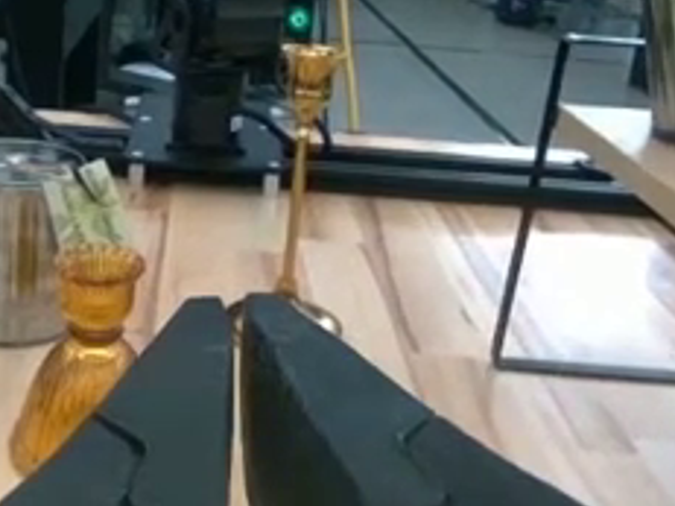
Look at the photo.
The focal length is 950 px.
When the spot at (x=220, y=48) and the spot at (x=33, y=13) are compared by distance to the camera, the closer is the spot at (x=220, y=48).
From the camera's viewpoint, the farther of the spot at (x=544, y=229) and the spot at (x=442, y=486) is the spot at (x=544, y=229).
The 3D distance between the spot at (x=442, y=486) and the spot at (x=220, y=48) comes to 0.66 m.
